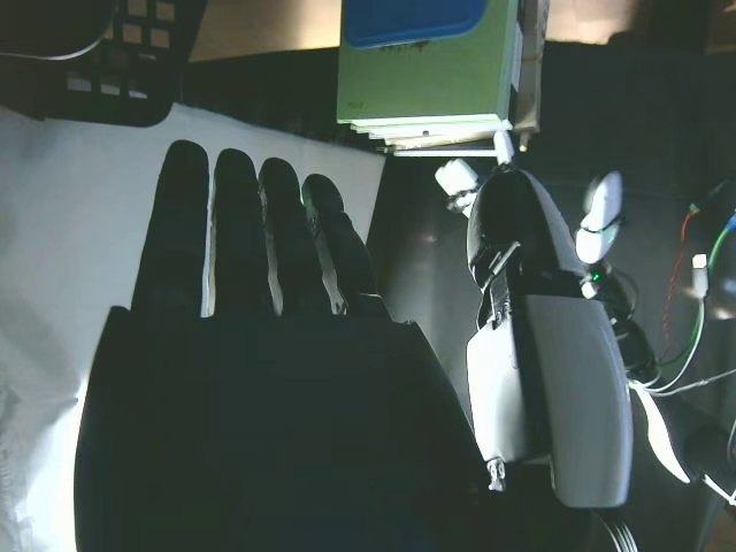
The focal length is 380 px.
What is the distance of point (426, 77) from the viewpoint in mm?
373

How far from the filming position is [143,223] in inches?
16.33

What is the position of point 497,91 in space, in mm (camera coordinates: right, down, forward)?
(107, -193, 345)

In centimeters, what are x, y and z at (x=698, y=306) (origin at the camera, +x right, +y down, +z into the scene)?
(68.9, 0.7, 80.8)

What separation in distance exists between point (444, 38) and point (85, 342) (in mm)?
485

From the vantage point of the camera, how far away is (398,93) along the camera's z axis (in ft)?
1.260

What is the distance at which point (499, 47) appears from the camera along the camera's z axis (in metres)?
0.346

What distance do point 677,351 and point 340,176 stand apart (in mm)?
799

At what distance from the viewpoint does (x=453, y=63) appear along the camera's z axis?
1.188 feet

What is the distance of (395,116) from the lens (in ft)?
1.263

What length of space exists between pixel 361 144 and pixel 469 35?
0.383 m

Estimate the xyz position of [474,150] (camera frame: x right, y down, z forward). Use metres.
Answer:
(0.115, -0.188, 0.467)

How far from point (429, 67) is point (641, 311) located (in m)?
0.743

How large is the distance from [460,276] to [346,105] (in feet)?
1.900

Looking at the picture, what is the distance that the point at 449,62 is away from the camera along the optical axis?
0.364 m

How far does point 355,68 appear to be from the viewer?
0.406 m

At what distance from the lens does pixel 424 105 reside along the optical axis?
14.65 inches
